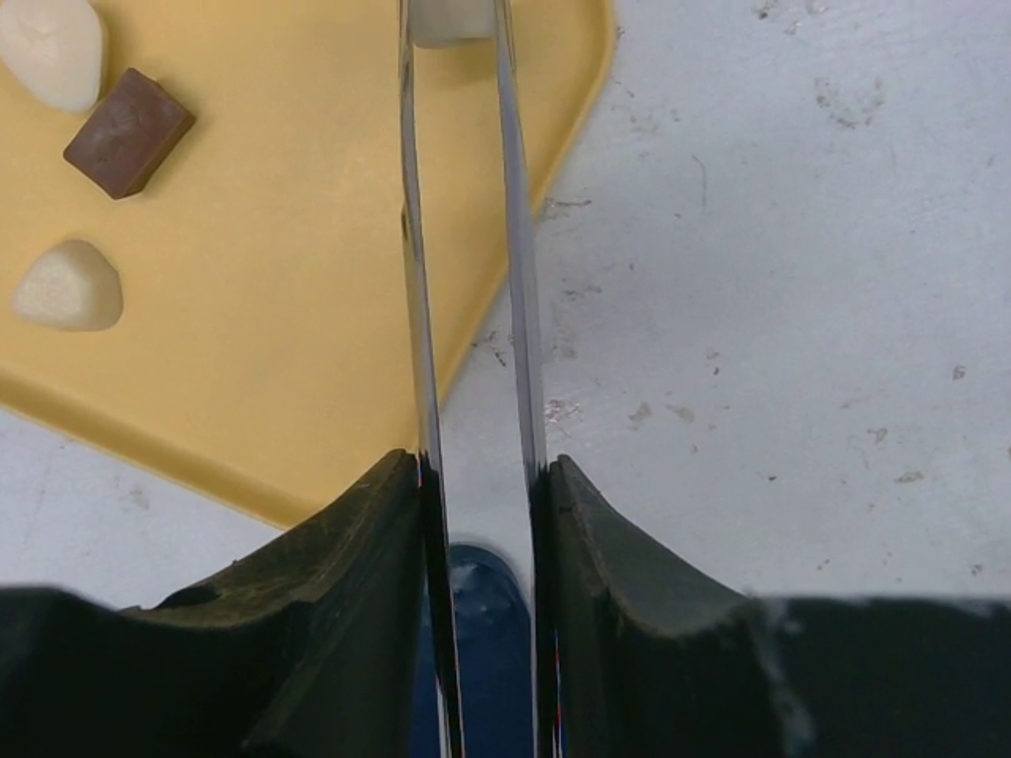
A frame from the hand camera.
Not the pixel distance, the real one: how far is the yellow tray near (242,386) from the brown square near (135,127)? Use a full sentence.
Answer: Measured in 3D, the distance from the yellow tray near (242,386) to the brown square near (135,127) is 9.1 centimeters.
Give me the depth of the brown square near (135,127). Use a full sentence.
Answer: The camera sees the brown square near (135,127) at a depth of 21.1 centimeters.
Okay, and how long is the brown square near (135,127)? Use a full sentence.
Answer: The overall length of the brown square near (135,127) works out to 3.6 centimeters.
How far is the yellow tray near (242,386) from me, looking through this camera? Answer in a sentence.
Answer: The distance between the camera and the yellow tray near (242,386) comes out to 25.0 centimeters.
